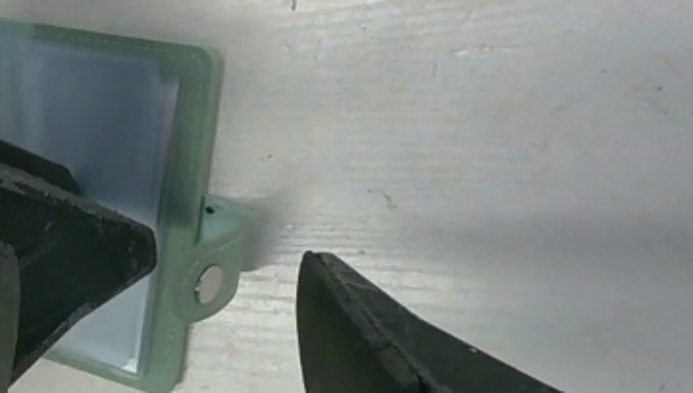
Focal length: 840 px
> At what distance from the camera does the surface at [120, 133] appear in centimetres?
~23.9cm
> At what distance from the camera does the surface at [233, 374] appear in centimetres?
~24.7cm
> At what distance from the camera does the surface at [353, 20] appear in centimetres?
~22.1cm
